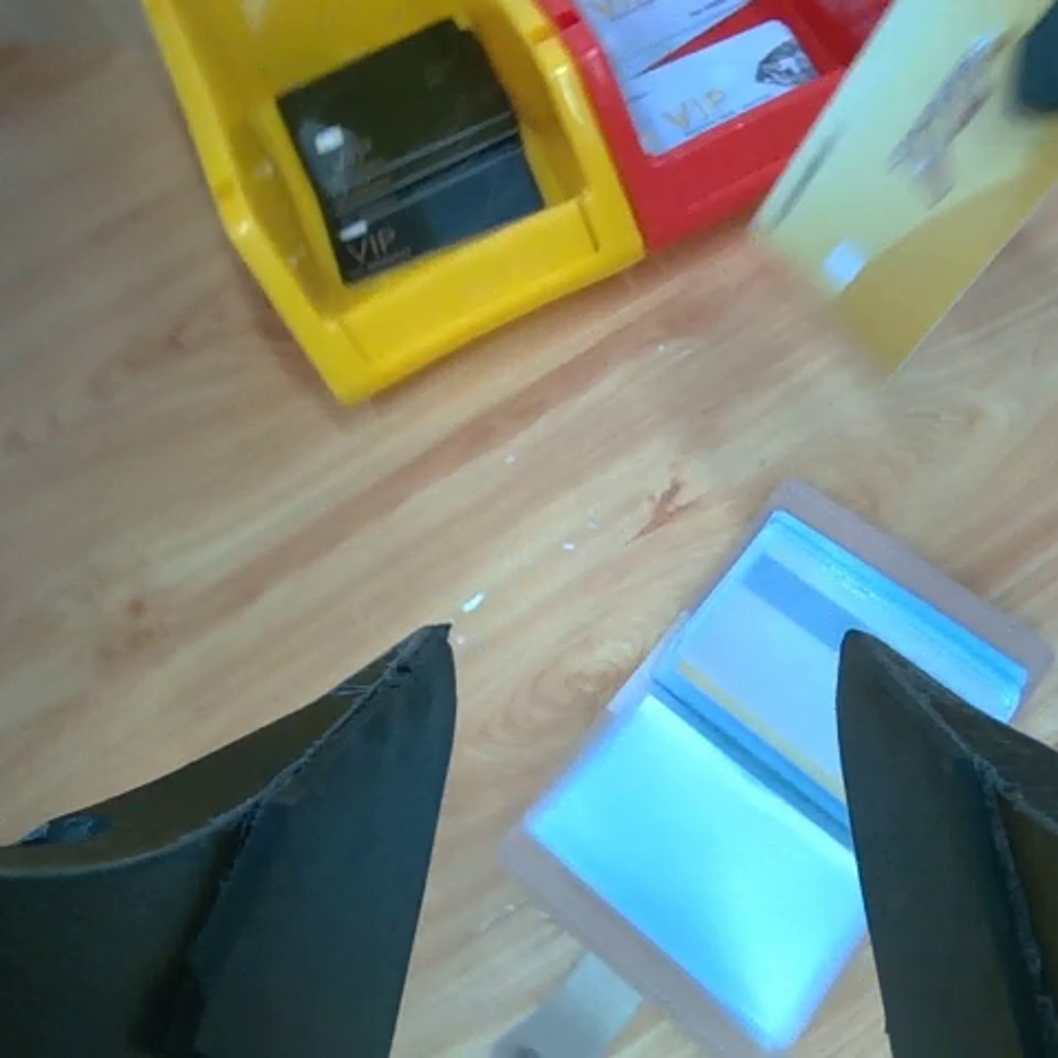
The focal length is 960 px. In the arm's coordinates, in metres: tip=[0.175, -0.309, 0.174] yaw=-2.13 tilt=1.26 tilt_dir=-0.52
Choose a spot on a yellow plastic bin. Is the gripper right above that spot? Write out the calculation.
Yellow plastic bin: at (247, 49)
Spot straight below the gripper: (690, 772)
Error right in the image ~ -0.177 m
Error up in the image ~ 0.282 m
Image right, in the arm's axes = (cos(yaw), sin(yaw)) = (cos(-2.13), sin(-2.13)) = (-0.531, -0.848)
Image up, in the arm's axes = (-sin(yaw), cos(yaw)) = (0.848, -0.531)
Move = error right * image right + error up * image up = -0.177 * (-0.531, -0.848) + 0.282 * (0.848, -0.531) = (0.333, 0.000) m
Goal = tip + move = (0.175, -0.309) + (0.333, 0.000) = (0.508, -0.309) m
Length of the move = sqrt(0.333**2 + 0.000**2) = 0.333 m
Lined up (within 0.02 m)? 0.333 >= 0.02, so no
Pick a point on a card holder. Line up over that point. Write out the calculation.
Card holder: at (684, 858)
Spot straight below the gripper: (690, 772)
Error right in the image ~ -0.001 m
Error up in the image ~ -0.024 m
Image right, in the arm's axes = (cos(yaw), sin(yaw)) = (cos(-2.13), sin(-2.13)) = (-0.531, -0.848)
Image up, in the arm's axes = (-sin(yaw), cos(yaw)) = (0.848, -0.531)
Move = error right * image right + error up * image up = -0.001 * (-0.531, -0.848) + (-0.024) * (0.848, -0.531) = (-0.020, 0.014) m
Goal = tip + move = (0.175, -0.309) + (-0.020, 0.014) = (0.155, -0.295) m
Length of the move = sqrt((-0.020)**2 + 0.014**2) = 0.024 m
Lined up to begin with (within 0.02 m)? 0.024 >= 0.02, so no
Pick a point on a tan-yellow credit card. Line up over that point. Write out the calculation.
Tan-yellow credit card: at (924, 170)
Spot straight below the gripper: (690, 772)
Error right in the image ~ 0.055 m
Error up in the image ~ 0.104 m
Image right, in the arm's axes = (cos(yaw), sin(yaw)) = (cos(-2.13), sin(-2.13)) = (-0.531, -0.848)
Image up, in the arm's axes = (-sin(yaw), cos(yaw)) = (0.848, -0.531)
Move = error right * image right + error up * image up = 0.055 * (-0.531, -0.848) + 0.104 * (0.848, -0.531) = (0.059, -0.102) m
Goal = tip + move = (0.175, -0.309) + (0.059, -0.102) = (0.234, -0.411) m
Length of the move = sqrt(0.059**2 + (-0.102)**2) = 0.118 m
Lined up to begin with (within 0.02 m)? 0.118 >= 0.02, so no
